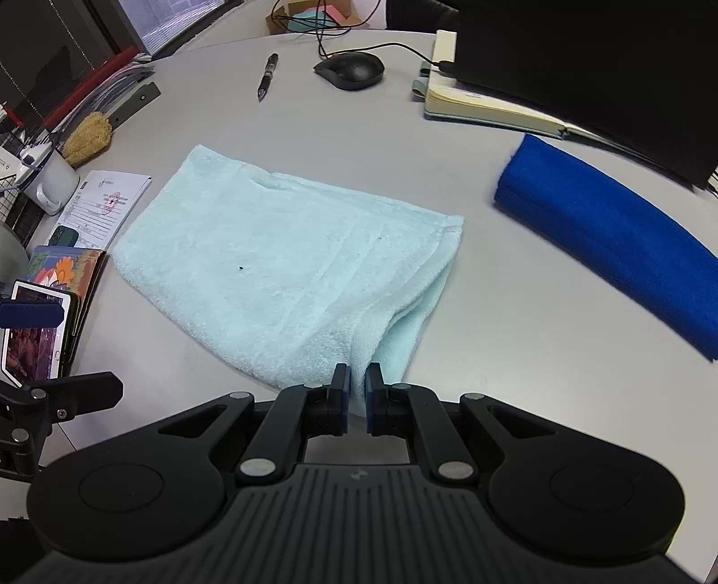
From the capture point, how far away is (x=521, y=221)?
234mm

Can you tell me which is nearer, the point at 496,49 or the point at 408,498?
the point at 408,498

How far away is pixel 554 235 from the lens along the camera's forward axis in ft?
0.708

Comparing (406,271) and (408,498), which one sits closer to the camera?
(408,498)

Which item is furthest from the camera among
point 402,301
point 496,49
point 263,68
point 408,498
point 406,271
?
point 263,68

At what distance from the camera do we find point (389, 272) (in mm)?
199

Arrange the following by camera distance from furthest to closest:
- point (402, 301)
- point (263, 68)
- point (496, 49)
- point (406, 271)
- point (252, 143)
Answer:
point (263, 68) > point (252, 143) > point (496, 49) > point (406, 271) > point (402, 301)

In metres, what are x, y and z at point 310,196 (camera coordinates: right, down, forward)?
(-0.032, -0.071, 0.242)

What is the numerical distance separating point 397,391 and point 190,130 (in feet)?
1.434

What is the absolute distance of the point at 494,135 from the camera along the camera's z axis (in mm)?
278

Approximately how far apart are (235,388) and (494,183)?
254 mm

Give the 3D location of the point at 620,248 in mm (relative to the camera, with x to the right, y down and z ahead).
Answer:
(195, -32, 189)

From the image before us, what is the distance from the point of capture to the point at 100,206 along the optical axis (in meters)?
0.352

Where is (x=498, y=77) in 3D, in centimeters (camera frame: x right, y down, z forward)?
(13.6, -20.3, 24.9)

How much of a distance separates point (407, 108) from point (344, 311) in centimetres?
24.5

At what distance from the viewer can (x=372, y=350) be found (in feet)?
0.483

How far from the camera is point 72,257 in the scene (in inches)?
11.61

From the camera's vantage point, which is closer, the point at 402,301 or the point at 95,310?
the point at 402,301

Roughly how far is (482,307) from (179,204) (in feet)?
0.853

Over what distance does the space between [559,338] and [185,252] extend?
0.280m

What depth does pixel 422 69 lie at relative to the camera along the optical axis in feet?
1.075

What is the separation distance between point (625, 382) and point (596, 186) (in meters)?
0.155

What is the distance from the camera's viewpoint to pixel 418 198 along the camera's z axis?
25.8cm
